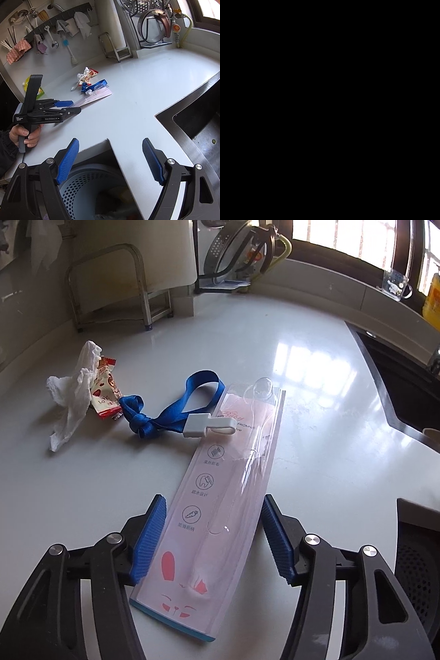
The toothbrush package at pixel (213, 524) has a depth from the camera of 0.114 metres.
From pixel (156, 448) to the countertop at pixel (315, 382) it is 0.186 metres.
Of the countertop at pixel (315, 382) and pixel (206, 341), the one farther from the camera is pixel (206, 341).
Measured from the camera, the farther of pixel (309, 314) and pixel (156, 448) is pixel (309, 314).
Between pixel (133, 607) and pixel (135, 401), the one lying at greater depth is pixel (135, 401).
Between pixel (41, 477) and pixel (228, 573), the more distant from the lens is pixel (41, 477).
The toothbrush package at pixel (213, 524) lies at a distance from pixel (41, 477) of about 0.155 metres.
